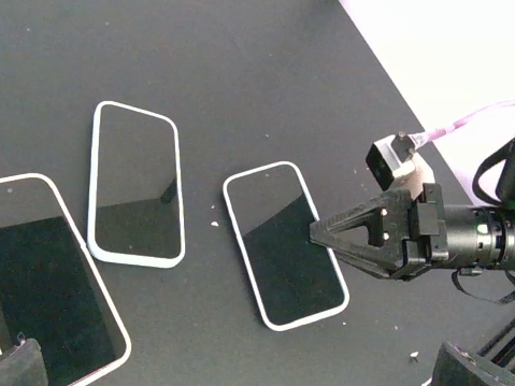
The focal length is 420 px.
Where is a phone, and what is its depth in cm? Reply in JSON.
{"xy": [296, 277], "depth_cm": 40.2}
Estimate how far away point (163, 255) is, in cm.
32.7
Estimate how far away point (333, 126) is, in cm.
57.0
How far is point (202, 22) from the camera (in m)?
0.524
